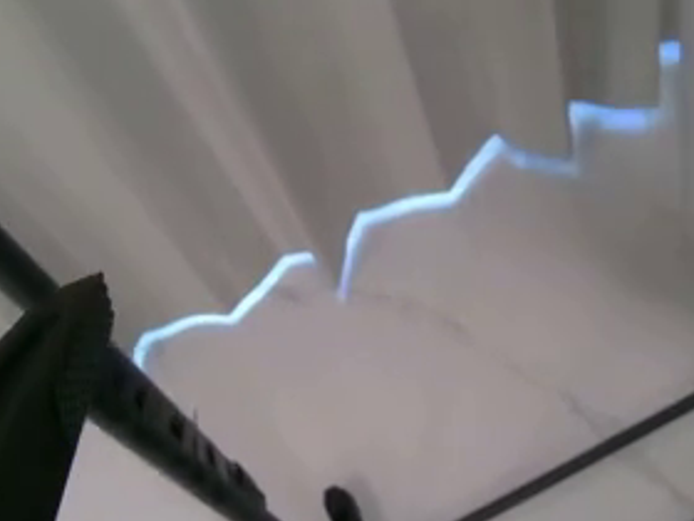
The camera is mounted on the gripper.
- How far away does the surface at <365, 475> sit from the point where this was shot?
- 111.0 cm.
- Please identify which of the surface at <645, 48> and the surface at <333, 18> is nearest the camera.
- The surface at <333, 18>.
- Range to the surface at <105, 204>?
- 112.4 cm.
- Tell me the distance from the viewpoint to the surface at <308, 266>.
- 132.2 cm.
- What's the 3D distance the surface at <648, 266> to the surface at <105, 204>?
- 77.8 cm.
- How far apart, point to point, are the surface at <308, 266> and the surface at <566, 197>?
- 42.4 cm.
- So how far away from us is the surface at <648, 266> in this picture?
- 117.2 cm.
